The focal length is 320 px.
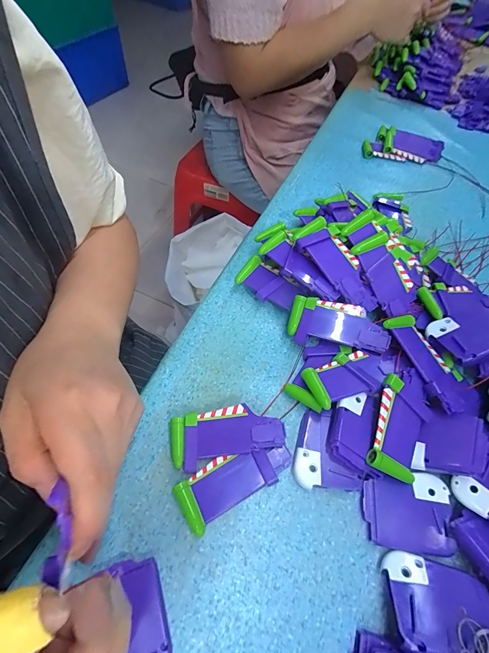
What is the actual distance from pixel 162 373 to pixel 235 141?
645mm

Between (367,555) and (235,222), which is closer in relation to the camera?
(367,555)

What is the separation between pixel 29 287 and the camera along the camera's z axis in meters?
0.22

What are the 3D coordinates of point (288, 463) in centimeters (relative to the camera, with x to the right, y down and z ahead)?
(3.5, 10.8, 25.5)

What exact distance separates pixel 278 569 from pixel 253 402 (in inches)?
4.71

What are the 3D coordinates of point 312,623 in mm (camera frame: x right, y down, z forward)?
(44, 194, 211)

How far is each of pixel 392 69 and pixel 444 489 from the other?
0.70 metres

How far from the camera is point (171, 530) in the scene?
234mm

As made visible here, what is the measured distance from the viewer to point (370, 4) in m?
0.53

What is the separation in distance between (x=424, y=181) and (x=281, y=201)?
213 mm

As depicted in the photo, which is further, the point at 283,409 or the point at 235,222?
the point at 235,222

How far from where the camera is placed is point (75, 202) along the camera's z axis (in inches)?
10.40

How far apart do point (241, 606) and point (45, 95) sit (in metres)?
0.36

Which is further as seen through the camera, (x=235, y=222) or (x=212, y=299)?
(x=235, y=222)

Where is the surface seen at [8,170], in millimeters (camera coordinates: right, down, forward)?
(-148, -98, 199)

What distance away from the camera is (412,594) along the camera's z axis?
0.21 m

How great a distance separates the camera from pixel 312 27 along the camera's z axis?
0.59 metres

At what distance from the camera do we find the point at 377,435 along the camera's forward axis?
0.800 feet

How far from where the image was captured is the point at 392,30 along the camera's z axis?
1.753 feet

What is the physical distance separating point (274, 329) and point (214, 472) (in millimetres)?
143

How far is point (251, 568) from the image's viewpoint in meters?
0.23

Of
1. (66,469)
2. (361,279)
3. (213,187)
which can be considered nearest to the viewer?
(66,469)

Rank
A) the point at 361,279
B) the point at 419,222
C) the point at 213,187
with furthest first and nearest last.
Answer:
the point at 213,187
the point at 419,222
the point at 361,279
